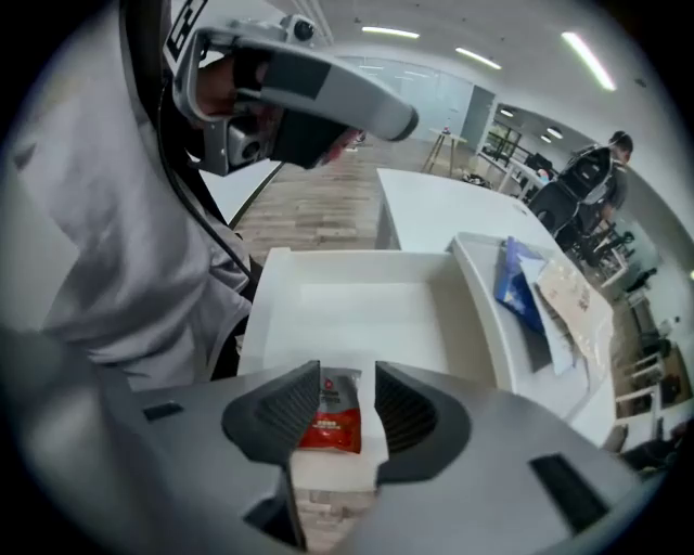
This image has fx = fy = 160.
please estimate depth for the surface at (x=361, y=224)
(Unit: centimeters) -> about 143.1 centimeters
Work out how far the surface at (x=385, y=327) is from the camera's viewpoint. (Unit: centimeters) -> about 15.1 centimeters
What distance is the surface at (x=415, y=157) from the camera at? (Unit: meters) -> about 2.693 meters
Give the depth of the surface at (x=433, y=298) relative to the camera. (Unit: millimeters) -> about 167 millimeters
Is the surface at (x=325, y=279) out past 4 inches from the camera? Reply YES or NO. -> YES
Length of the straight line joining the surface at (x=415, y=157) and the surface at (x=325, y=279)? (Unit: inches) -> about 148.9 inches
